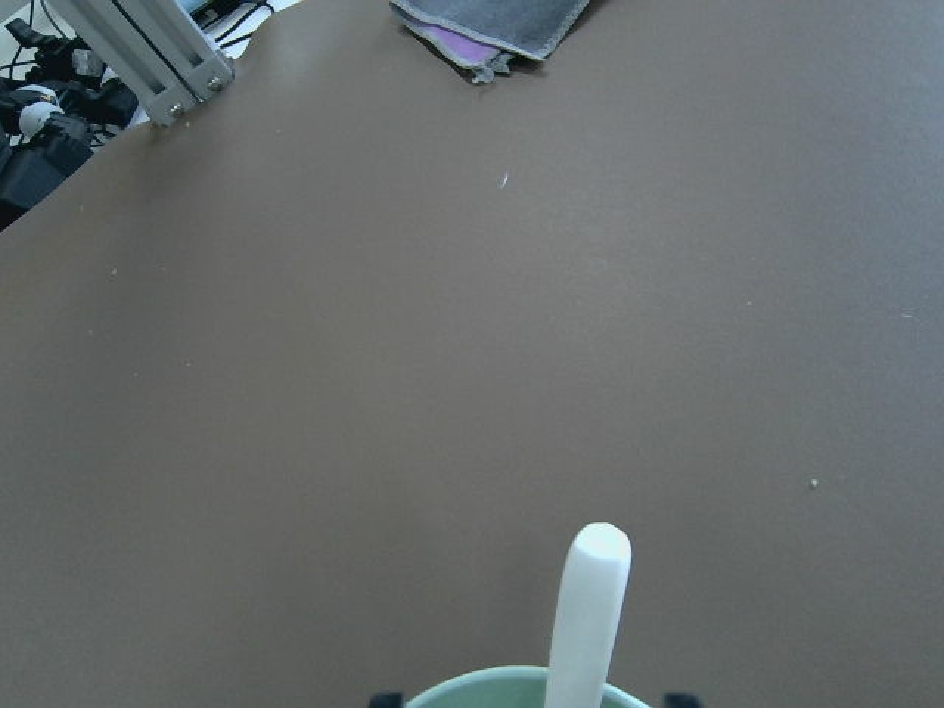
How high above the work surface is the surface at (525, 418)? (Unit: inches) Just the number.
0

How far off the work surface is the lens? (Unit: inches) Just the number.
10

